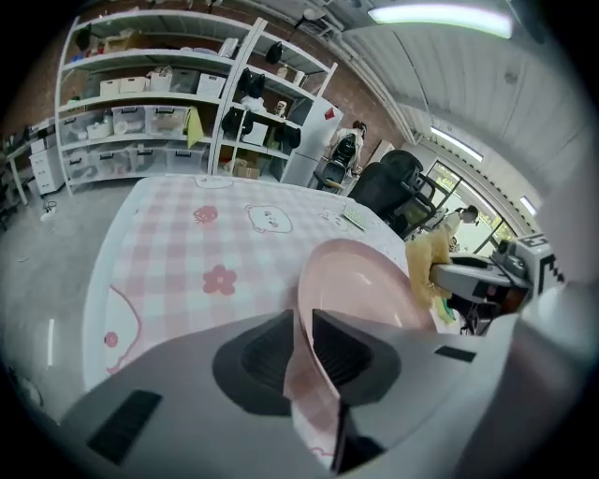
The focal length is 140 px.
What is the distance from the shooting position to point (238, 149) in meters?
1.674

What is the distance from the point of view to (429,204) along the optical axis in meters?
0.848

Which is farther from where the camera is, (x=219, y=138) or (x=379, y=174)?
(x=219, y=138)

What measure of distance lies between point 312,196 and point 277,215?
7.22 inches

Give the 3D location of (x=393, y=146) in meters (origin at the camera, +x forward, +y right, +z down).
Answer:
(3.040, 2.599, -2.601)

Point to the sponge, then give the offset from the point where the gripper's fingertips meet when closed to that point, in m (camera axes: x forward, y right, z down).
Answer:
(426,262), offset (0.011, 0.128, -0.030)

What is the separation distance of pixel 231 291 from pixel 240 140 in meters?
1.825

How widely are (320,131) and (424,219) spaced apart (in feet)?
5.554

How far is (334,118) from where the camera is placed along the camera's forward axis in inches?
61.89

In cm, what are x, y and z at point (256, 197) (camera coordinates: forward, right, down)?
(26.9, -8.4, -8.5)

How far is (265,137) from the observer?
62.73 inches

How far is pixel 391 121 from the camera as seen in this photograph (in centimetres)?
244.5

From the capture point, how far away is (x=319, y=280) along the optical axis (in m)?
0.159

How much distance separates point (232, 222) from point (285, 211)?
11.2 cm

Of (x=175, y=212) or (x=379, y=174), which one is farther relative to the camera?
(x=379, y=174)

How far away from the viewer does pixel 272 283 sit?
15.2cm

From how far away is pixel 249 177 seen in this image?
5.366ft

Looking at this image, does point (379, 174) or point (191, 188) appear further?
point (379, 174)
